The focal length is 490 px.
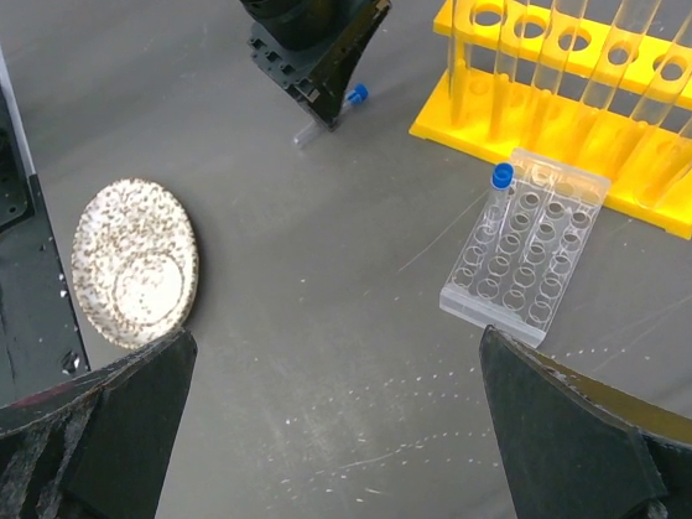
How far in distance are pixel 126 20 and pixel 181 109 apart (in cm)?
15.9

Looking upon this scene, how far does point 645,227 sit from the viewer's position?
37.0 cm

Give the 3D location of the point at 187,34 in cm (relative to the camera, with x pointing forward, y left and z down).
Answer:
(53.0, 17.1, -24.3)

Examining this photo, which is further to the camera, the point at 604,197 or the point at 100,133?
the point at 100,133

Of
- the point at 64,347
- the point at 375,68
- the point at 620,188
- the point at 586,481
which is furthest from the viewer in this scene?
the point at 375,68

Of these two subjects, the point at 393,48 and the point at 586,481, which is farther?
the point at 393,48

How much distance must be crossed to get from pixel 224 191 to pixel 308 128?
97 mm

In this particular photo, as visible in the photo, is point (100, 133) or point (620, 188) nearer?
point (620, 188)

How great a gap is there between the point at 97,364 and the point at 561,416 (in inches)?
15.75

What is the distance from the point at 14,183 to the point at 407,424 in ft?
1.44

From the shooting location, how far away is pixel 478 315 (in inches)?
13.37

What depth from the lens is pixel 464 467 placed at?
32.7 cm

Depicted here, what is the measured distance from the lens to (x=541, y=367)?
10.9 cm

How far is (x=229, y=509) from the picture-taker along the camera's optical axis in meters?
0.34

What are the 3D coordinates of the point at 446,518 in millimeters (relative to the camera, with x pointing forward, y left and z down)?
(317, -67, 174)

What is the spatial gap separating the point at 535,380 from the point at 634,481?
1.47 inches

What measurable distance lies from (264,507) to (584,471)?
1.005 ft

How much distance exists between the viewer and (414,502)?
12.76 inches

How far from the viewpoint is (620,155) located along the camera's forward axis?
34.5 centimetres

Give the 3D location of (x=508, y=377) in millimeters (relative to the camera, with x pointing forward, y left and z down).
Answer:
(125, -42, 31)

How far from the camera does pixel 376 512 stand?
326 millimetres

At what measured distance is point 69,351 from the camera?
407mm

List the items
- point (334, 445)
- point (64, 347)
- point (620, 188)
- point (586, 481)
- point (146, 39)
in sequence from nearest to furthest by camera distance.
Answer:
point (586, 481)
point (334, 445)
point (620, 188)
point (64, 347)
point (146, 39)
